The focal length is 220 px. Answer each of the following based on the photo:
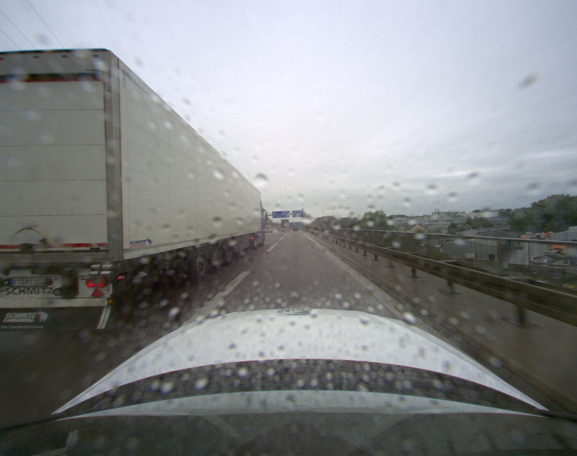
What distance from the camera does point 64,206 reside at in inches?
93.8

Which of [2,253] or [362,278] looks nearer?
[2,253]

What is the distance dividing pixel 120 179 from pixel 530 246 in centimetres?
658

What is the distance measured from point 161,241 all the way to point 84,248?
1439 millimetres

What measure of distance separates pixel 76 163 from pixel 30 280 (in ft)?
4.04

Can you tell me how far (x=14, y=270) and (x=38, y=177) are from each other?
880mm

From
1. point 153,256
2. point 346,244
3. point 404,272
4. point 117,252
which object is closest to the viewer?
point 117,252

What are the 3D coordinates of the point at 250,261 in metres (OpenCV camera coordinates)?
(-1.57, 1.34, 9.07)

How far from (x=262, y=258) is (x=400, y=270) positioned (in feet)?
18.7

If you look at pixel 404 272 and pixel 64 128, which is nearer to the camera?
pixel 64 128

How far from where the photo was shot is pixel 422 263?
4.65 meters

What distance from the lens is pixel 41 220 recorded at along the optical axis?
216 cm

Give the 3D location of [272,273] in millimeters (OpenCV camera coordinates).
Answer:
(-476, 1376, 6861)

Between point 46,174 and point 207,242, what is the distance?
4.29 meters

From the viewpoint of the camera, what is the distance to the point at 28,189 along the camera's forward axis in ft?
6.93

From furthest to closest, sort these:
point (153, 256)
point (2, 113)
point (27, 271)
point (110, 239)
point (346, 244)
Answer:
point (346, 244)
point (153, 256)
point (110, 239)
point (27, 271)
point (2, 113)

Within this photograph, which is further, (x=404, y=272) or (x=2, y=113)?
(x=404, y=272)

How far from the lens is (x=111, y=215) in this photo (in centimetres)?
289

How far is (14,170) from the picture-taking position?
6.77ft

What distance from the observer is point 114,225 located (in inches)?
115

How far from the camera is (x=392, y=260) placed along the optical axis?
699 centimetres

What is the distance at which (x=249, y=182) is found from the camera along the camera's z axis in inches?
485

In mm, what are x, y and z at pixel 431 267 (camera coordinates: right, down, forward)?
(2834, 765, 4328)
